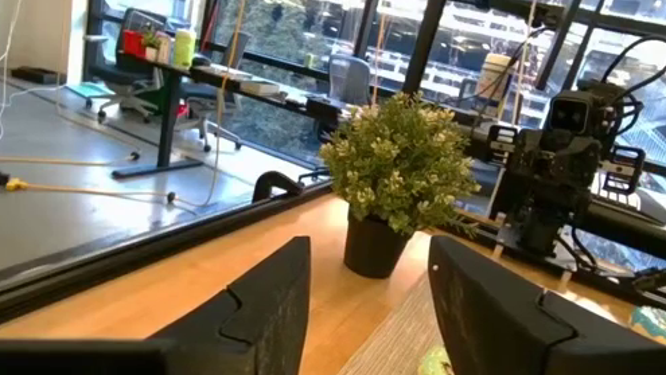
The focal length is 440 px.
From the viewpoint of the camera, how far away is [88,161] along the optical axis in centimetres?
325.2

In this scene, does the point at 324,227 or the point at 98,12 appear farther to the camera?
the point at 98,12

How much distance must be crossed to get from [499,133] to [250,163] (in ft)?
10.999

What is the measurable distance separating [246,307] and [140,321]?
0.348 m

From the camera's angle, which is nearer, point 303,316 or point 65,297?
point 303,316

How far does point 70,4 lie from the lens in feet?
15.229

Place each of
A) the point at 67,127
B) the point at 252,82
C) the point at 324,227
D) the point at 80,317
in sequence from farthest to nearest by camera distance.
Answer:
the point at 67,127, the point at 252,82, the point at 324,227, the point at 80,317

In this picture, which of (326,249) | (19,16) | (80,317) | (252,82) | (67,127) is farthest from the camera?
(19,16)

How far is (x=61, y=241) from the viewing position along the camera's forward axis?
219.7cm

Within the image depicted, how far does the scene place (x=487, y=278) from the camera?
79 mm

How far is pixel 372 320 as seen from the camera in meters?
0.452

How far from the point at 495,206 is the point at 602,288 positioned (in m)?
0.274

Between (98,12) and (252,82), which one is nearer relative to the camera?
(252,82)

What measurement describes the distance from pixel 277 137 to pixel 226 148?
1.822 feet

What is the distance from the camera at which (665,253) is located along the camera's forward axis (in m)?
0.917

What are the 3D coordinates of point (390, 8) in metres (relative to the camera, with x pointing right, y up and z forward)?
(0.465, 1.440, 3.477)

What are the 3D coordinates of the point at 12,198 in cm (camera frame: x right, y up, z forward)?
(-183.8, -6.2, 248.0)

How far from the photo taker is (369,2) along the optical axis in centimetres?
353.2

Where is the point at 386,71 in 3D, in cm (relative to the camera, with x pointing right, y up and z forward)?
(44.4, 95.5, 358.1)

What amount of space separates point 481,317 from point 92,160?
372.9 centimetres

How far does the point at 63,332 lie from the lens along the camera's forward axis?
1.103ft

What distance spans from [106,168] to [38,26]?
2618 mm

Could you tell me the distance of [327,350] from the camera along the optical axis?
390 millimetres
